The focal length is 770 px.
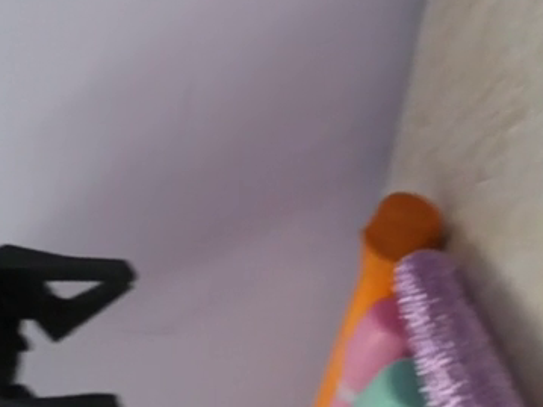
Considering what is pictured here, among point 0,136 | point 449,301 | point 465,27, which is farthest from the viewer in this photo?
point 0,136

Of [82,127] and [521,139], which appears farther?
[82,127]

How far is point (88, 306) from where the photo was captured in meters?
0.429

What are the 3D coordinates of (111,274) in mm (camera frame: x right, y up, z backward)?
(-87, -39, -415)

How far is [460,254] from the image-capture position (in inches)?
17.52

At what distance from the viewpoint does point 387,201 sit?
474mm

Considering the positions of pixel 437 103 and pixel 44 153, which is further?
pixel 44 153

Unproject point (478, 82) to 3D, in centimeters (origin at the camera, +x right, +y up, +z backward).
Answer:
(13.2, 7.7, -47.9)

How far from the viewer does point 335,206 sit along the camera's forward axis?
26.45 inches

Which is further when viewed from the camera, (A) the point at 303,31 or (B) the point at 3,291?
(A) the point at 303,31

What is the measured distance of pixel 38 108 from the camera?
646 millimetres

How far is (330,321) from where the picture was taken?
667mm

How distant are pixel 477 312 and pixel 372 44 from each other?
34.2cm

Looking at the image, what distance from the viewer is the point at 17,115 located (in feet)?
2.113

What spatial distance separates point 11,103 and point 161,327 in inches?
9.14

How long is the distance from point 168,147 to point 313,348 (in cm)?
21.5

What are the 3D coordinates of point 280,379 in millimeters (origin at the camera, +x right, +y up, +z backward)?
(8, -152, -662)

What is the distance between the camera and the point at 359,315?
0.497 metres

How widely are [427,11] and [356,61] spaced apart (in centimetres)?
8.0

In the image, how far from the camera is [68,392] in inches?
25.33

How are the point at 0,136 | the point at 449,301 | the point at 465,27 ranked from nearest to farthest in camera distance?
the point at 449,301 < the point at 465,27 < the point at 0,136

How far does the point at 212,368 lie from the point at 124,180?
17.8 centimetres

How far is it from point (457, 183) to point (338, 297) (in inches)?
8.72
